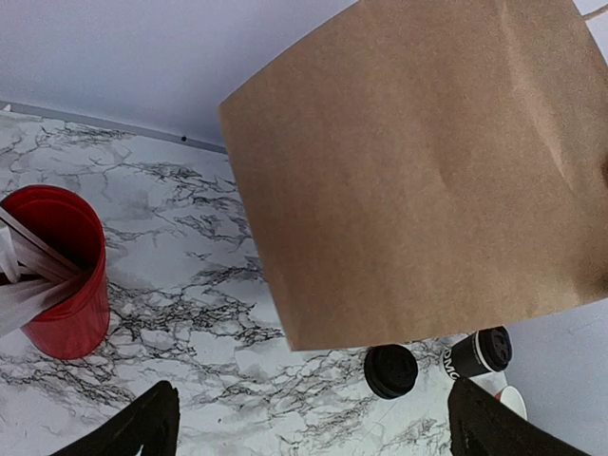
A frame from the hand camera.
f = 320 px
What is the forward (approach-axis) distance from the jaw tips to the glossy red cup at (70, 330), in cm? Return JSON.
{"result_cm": 8.6}

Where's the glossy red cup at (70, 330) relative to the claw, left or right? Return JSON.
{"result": "left"}

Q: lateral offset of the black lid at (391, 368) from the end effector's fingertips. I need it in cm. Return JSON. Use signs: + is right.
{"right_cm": 11.8}

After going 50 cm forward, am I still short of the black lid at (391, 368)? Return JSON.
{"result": false}

